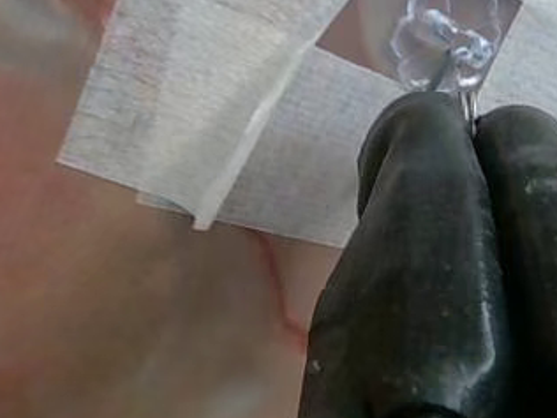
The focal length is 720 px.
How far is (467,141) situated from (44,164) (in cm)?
6.2

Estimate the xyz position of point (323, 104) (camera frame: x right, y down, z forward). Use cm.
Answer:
(0.8, -1.8, 12.1)

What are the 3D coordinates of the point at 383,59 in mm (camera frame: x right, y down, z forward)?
(18, -26, 121)

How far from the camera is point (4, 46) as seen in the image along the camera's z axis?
0.099 m

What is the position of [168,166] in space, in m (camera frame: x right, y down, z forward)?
(-0.017, -0.007, 0.116)

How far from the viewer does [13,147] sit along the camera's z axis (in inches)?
4.18

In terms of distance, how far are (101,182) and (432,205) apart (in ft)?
0.212

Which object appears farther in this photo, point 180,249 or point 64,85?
point 180,249

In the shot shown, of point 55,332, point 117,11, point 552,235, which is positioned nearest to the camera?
point 552,235

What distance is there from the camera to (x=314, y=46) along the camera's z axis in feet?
0.377

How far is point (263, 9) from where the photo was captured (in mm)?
109

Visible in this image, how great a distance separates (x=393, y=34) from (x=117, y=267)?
0.060 meters

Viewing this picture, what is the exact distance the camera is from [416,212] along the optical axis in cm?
6.3

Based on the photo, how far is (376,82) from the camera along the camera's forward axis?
0.123 m

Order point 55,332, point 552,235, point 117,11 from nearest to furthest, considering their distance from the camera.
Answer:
point 552,235 < point 117,11 < point 55,332

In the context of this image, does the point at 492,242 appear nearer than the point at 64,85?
Yes

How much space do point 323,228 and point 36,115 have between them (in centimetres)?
5.5

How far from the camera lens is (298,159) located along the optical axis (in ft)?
0.409

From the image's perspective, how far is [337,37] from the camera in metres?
0.116

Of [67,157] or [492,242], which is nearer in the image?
[492,242]

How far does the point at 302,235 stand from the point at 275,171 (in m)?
0.016

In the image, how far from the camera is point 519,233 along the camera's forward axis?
0.063 meters

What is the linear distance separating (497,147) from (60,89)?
62mm
